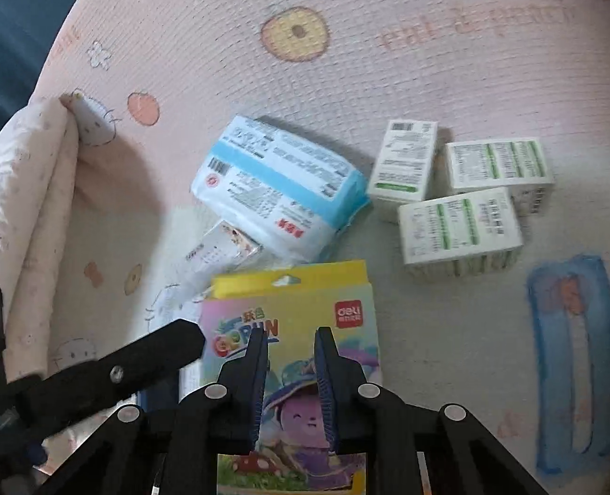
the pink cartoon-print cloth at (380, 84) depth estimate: 24 cm
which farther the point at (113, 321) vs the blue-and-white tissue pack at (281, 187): the point at (113, 321)
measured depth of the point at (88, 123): 39 cm
